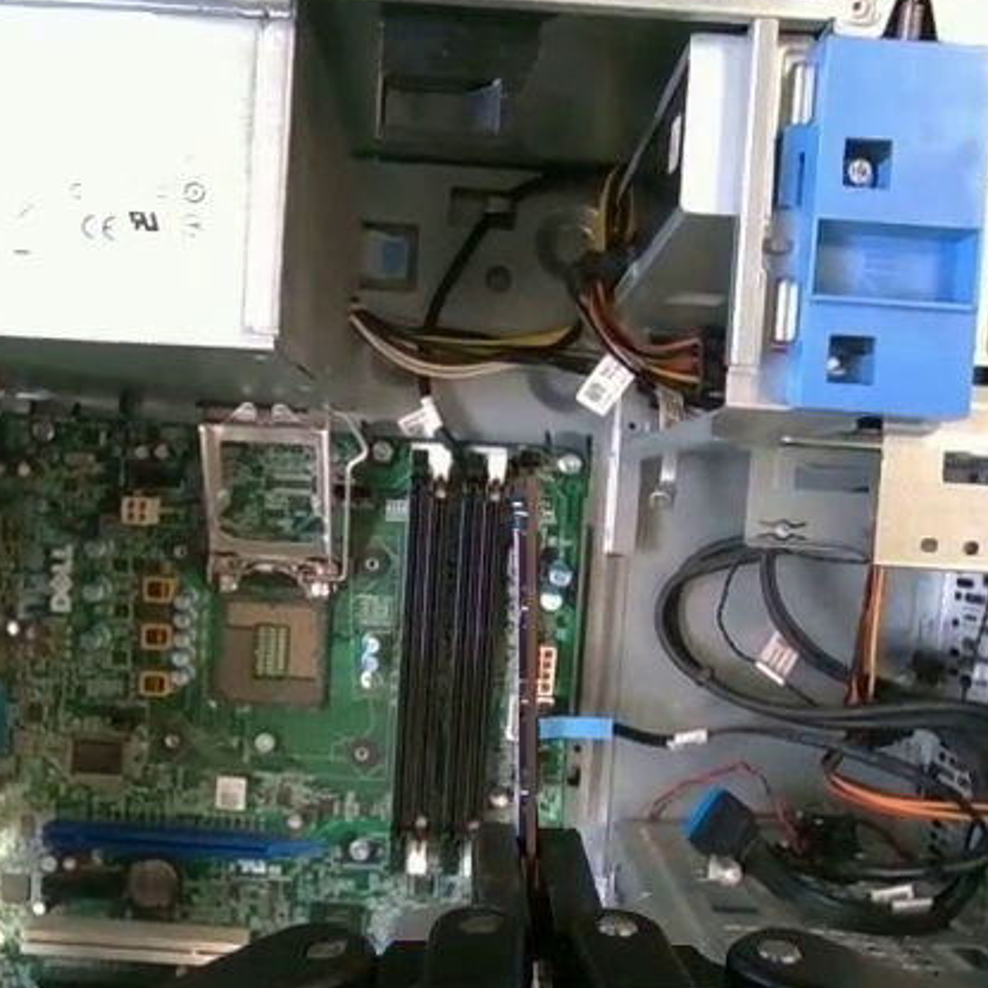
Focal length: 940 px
Would you mind estimating how wide the blue bracket seen at (882,172) is (cm)? Roughly is fine.
4 cm.
Need the blue bracket seen at (882,172)'s length. Answer in cm. Roughly is fine.
8 cm.
Give me the depth of the blue bracket seen at (882,172). Answer in cm. Roughly is fine.
21 cm.
